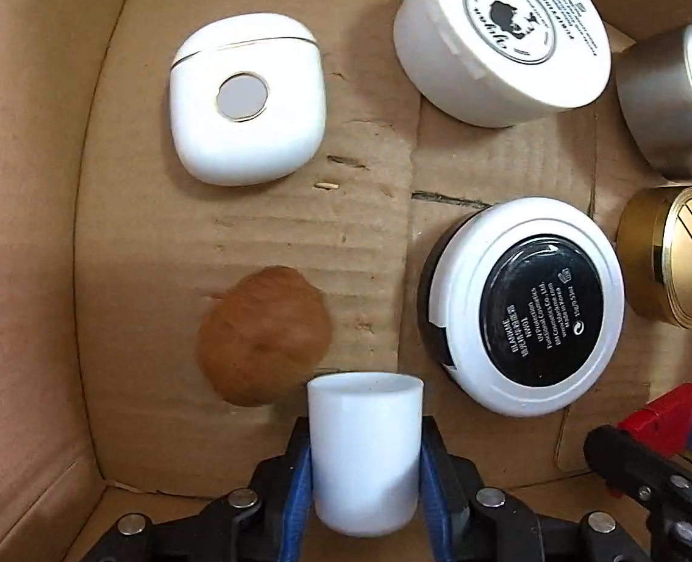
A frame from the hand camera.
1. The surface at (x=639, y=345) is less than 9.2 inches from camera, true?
Yep.
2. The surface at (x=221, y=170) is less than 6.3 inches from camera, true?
Yep.
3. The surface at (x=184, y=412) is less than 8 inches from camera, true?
Yep.
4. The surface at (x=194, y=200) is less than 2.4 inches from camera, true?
Nope.
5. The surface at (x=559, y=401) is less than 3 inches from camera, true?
Nope.
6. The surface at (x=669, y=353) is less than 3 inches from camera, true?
Nope.
